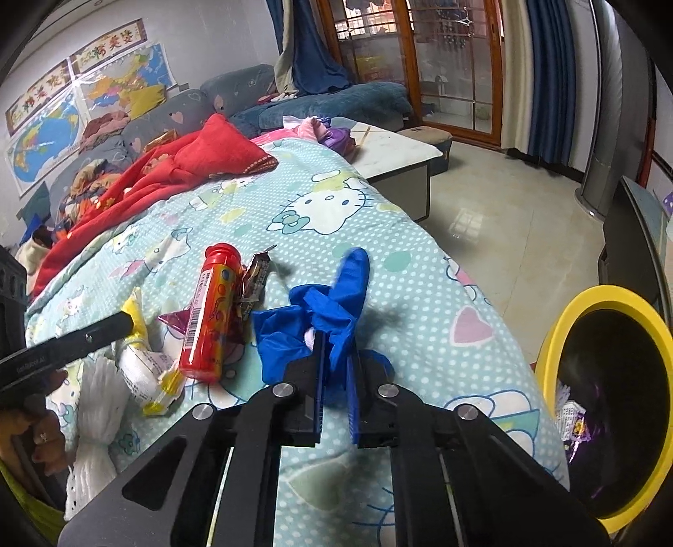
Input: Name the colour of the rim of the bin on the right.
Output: The rim of the bin is yellow.
Input: Distance of the spot at pixel (x=237, y=118) from the lens (centimeters)? Digits only.
Output: 192.8
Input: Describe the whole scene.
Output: A gripper reaches over a surface covered with a patterned cloth, where a bottle-like container, wrappers and a crumpled item lie. A bin stands to the right, and another gripper held by a hand is at the left. Behind them are a sofa piled with fabrics, maps on the wall, and glass-paned doors with curtains.
Input: Where along the depth axis is the spot at pixel (x=378, y=130), counting from the camera (centimeters)? Digits only.
Output: 84.1
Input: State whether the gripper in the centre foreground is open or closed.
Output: Nearly closed, gripping something
Input: What's the depth of the crumpled blue glove @ (x=319, y=311) in this frame (centimeters)? Digits only.
Output: 11.5
